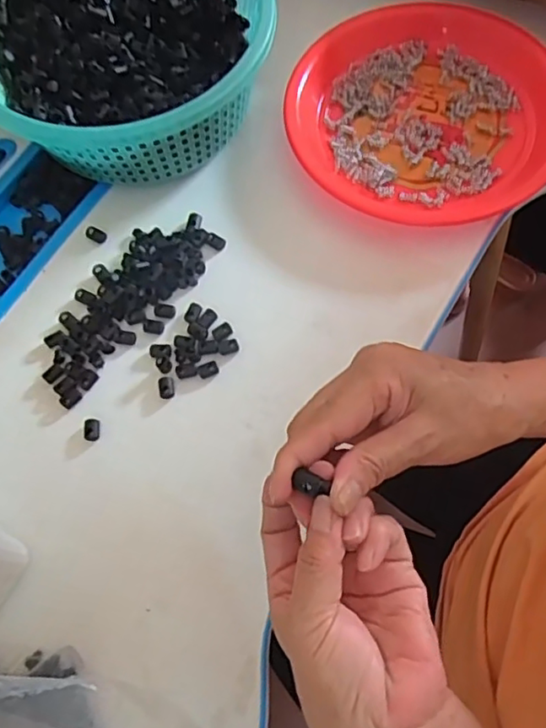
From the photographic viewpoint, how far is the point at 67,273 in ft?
1.646

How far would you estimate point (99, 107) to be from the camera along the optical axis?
519 millimetres

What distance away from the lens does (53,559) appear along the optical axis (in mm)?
410

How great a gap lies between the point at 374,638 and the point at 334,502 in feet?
0.215

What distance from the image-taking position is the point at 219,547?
1.305 feet

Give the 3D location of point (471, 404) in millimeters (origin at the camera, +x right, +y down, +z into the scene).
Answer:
(93, 19, 271)

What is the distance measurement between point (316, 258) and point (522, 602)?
285mm

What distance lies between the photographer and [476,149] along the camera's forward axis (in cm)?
49.2

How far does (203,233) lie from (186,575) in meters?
0.265

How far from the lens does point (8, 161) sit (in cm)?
56.6

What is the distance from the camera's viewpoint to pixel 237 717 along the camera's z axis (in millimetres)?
359

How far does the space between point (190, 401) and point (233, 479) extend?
0.067 meters

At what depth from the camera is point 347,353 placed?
43.5cm

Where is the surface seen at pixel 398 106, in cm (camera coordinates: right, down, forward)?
(11.0, -22.2, 52.0)

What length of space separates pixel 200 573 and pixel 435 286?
10.66 inches

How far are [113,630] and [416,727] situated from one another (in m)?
0.223

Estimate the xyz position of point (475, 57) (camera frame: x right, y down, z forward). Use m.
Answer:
(0.181, -0.270, 0.529)

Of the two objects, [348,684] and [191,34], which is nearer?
[348,684]

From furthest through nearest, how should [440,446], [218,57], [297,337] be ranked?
[218,57], [297,337], [440,446]

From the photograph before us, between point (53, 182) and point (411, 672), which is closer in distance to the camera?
point (411, 672)

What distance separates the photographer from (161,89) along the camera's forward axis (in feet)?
1.650

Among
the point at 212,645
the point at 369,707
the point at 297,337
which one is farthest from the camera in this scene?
the point at 297,337
